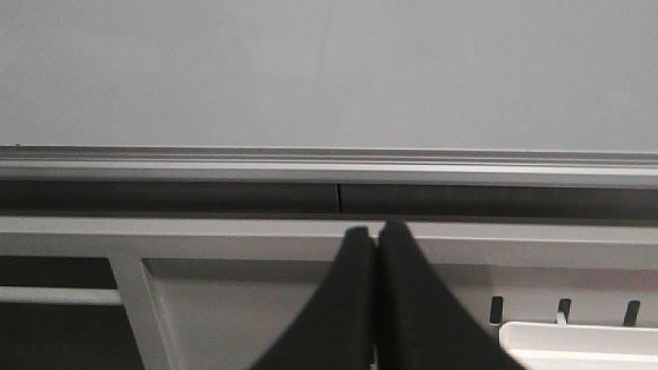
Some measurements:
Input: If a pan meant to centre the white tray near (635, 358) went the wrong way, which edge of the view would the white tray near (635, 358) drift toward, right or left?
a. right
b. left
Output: a
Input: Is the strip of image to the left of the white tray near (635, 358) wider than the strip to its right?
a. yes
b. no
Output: a
